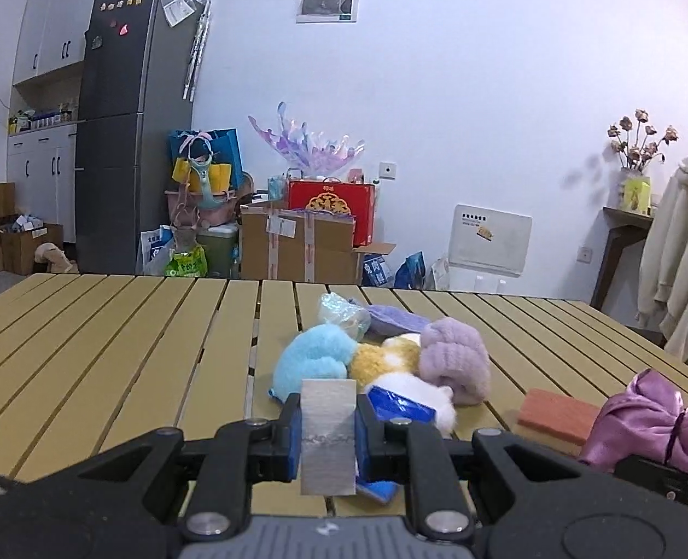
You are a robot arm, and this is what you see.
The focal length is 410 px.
* **the grey fridge located at (135, 130) to the spot at (250, 19) straight line:** 1.00 meters
* **slatted table visible:** yep
